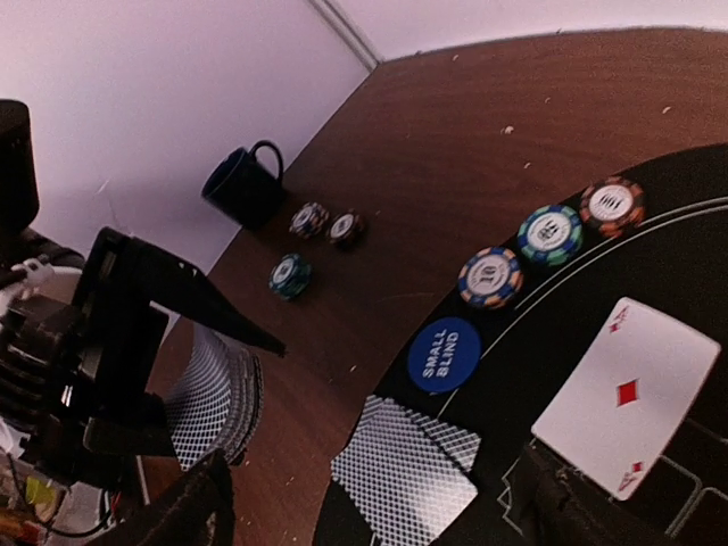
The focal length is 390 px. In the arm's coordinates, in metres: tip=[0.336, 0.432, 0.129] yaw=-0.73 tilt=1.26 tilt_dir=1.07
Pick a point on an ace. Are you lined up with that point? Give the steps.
Ace: pixel (626, 393)
Going straight down, the gripper lands at: (507, 507)
Offset right in the picture ≈ 0.070 m
Offset up in the picture ≈ 0.036 m
Picture right, in the arm's axes = (cos(yaw), sin(yaw)) = (cos(-0.73), sin(-0.73)) = (0.745, -0.667)
Picture up, in the arm's axes = (-sin(yaw), cos(yaw)) = (0.667, 0.745)
Move = offset right · picture right + offset up · picture up = 0.070 · (0.745, -0.667) + 0.036 · (0.667, 0.745) = (0.076, -0.020) m
Goal = tip + move = (0.336, 0.432) + (0.076, -0.020) = (0.412, 0.412) m
Distance to move = √(0.076² + (-0.020)²) = 0.079 m
Lined up (within 0.02 m)? 0.079 ≥ 0.02, so no
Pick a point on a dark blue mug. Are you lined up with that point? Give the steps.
Dark blue mug: pixel (245, 188)
Going straight down, the gripper lands at: (507, 507)
Offset right in the picture ≈ -0.225 m
Offset up in the picture ≈ 0.383 m
Picture right, in the arm's axes = (cos(yaw), sin(yaw)) = (cos(-0.73), sin(-0.73)) = (0.745, -0.667)
Picture up, in the arm's axes = (-sin(yaw), cos(yaw)) = (0.667, 0.745)
Move = offset right · picture right + offset up · picture up = -0.225 · (0.745, -0.667) + 0.383 · (0.667, 0.745) = (0.088, 0.435) m
Goal = tip + move = (0.336, 0.432) + (0.088, 0.435) = (0.424, 0.867) m
Distance to move = √(0.088² + 0.435²) = 0.444 m
Lined up (within 0.02 m)? 0.444 ≥ 0.02, so no
